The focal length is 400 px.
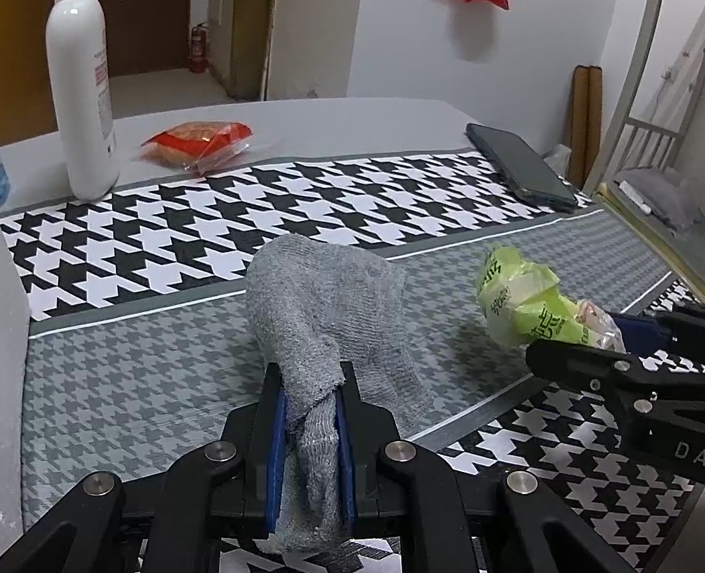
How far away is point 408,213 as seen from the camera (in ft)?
0.940

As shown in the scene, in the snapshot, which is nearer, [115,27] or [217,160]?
[217,160]

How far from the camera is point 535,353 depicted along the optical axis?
0.524ft

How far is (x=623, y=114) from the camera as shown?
988 mm

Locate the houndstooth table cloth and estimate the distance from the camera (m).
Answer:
(176, 235), 0.225 m

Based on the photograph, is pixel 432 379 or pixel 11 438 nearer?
pixel 11 438

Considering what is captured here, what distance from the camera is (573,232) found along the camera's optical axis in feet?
1.047

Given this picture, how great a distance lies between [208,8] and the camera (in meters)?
2.710

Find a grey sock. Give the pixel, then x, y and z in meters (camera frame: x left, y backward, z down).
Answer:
[331,313], at (0.007, -0.135, 0.009)

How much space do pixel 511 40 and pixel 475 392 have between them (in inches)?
68.10

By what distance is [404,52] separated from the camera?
122.0 centimetres

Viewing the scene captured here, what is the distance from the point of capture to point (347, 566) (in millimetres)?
116

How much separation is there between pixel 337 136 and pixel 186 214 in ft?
0.612

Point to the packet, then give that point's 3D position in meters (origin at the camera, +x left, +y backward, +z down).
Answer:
(532, 300), at (-0.076, -0.156, 0.006)

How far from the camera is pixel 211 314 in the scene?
0.188m

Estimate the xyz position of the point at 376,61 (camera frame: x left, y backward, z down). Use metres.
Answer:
(-0.099, -1.206, -0.761)

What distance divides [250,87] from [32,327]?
2750 millimetres

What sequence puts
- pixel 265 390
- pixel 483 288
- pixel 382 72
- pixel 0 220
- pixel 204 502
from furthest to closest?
1. pixel 382 72
2. pixel 0 220
3. pixel 483 288
4. pixel 265 390
5. pixel 204 502

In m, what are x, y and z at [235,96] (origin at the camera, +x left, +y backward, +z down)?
(0.796, -2.491, -1.342)

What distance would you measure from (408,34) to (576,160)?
4.307 feet
